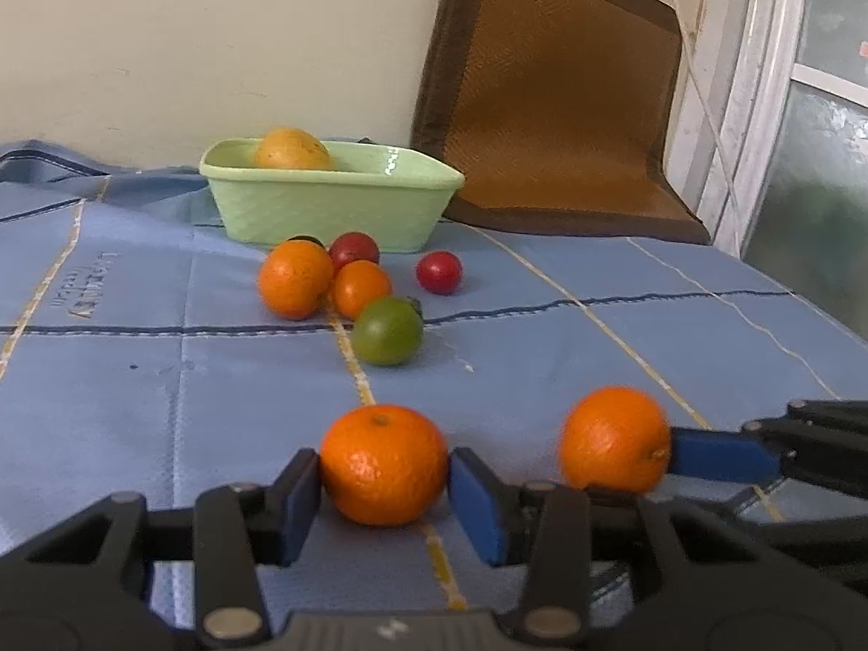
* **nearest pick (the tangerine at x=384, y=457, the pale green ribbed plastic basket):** The tangerine
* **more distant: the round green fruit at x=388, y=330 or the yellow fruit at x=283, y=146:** The yellow fruit
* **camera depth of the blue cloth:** 21 cm
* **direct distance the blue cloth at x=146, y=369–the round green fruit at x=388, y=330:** 10 cm
